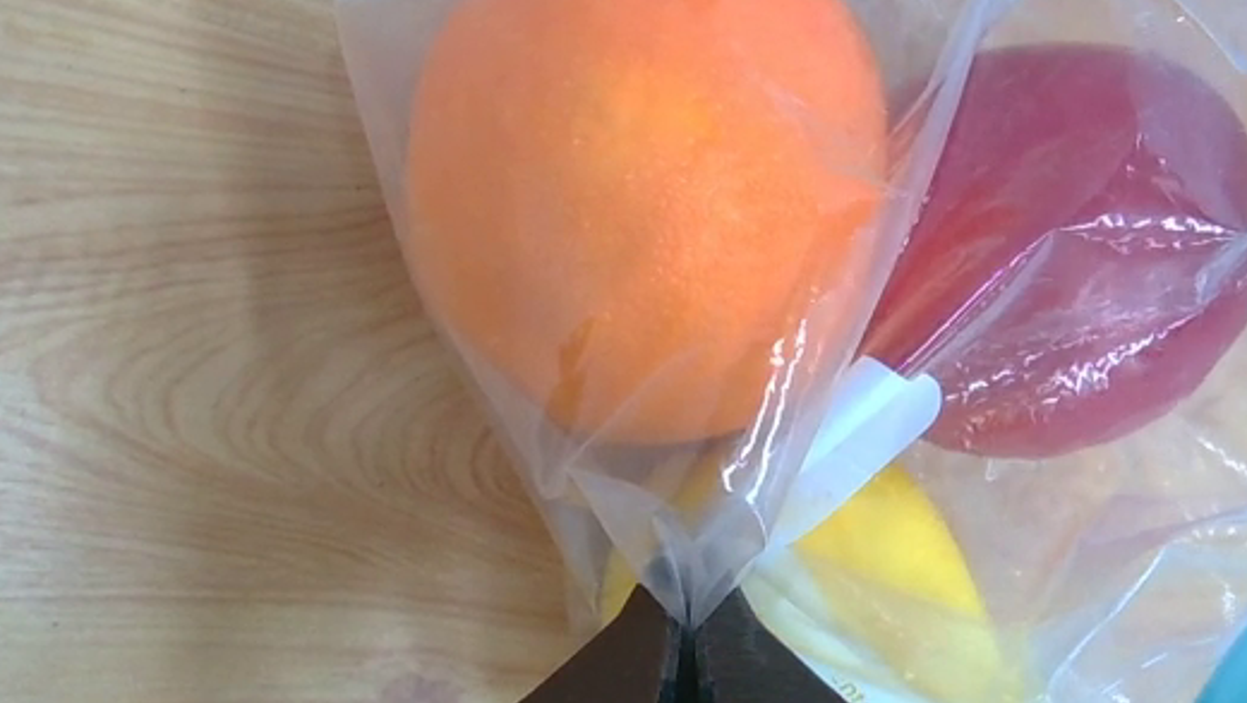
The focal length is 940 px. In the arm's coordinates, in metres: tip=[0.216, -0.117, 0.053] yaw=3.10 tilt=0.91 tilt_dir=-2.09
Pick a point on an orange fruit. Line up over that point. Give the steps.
Orange fruit: at (643, 171)
Spot straight below the gripper: (572, 526)
Error right in the picture ≈ -0.016 m, ignoring height (the point only appears right of the landing spot because of the viewpoint)
Error up in the picture ≈ 0.057 m
Picture right, in the arm's axes = (cos(yaw), sin(yaw)) = (cos(3.10), sin(3.10)) = (-0.999, 0.042)
Picture up, in the arm's axes = (-sin(yaw), cos(yaw)) = (-0.042, -0.999)
Move = error right × picture right + error up × picture up = -0.016 × (-0.999, 0.042) + 0.057 × (-0.042, -0.999) = (0.014, -0.058) m
New position = tip + move = (0.216, -0.117) + (0.014, -0.058) = (0.230, -0.175) m
Distance to move = √(0.014² + (-0.058)²) = 0.060 m
Lined up before the move (within 0.02 m)? 0.060 ≥ 0.02, so no
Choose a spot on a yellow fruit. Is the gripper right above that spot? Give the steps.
Yellow fruit: at (895, 579)
Spot straight below the gripper: (572, 526)
Error right in the picture ≈ 0.043 m
Error up in the picture ≈ -0.006 m
Picture right, in the arm's axes = (cos(yaw), sin(yaw)) = (cos(3.10), sin(3.10)) = (-0.999, 0.042)
Picture up, in the arm's axes = (-sin(yaw), cos(yaw)) = (-0.042, -0.999)
Move = error right × picture right + error up × picture up = 0.043 × (-0.999, 0.042) + (-0.006) × (-0.042, -0.999) = (-0.043, 0.008) m
New position = tip + move = (0.216, -0.117) + (-0.043, 0.008) = (0.173, -0.109) m
Distance to move = √((-0.043)² + 0.008²) = 0.044 m
Lined up (within 0.02 m)? 0.044 ≥ 0.02, so no
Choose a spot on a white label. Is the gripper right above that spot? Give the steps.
White label: at (859, 449)
Spot straight below the gripper: (572, 526)
Error right in the picture ≈ 0.022 m
Error up in the picture ≈ 0.019 m
Picture right, in the arm's axes = (cos(yaw), sin(yaw)) = (cos(3.10), sin(3.10)) = (-0.999, 0.042)
Picture up, in the arm's axes = (-sin(yaw), cos(yaw)) = (-0.042, -0.999)
Move = error right × picture right + error up × picture up = 0.022 × (-0.999, 0.042) + 0.019 × (-0.042, -0.999) = (-0.023, -0.018) m
New position = tip + move = (0.216, -0.117) + (-0.023, -0.018) = (0.193, -0.135) m
Distance to move = √((-0.023)² + (-0.018)²) = 0.029 m
Lined up (within 0.02 m)? 0.029 ≥ 0.02, so no
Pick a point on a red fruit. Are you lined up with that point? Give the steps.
Red fruit: at (1089, 255)
Spot straight below the gripper: (572, 526)
Error right in the picture ≈ 0.073 m
Error up in the picture ≈ 0.052 m
Picture right, in the arm's axes = (cos(yaw), sin(yaw)) = (cos(3.10), sin(3.10)) = (-0.999, 0.042)
Picture up, in the arm's axes = (-sin(yaw), cos(yaw)) = (-0.042, -0.999)
Move = error right × picture right + error up × picture up = 0.073 × (-0.999, 0.042) + 0.052 × (-0.042, -0.999) = (-0.075, -0.049) m
New position = tip + move = (0.216, -0.117) + (-0.075, -0.049) = (0.141, -0.166) m
Distance to move = √((-0.075)² + (-0.049)²) = 0.090 m
Lined up (within 0.02 m)? 0.090 ≥ 0.02, so no
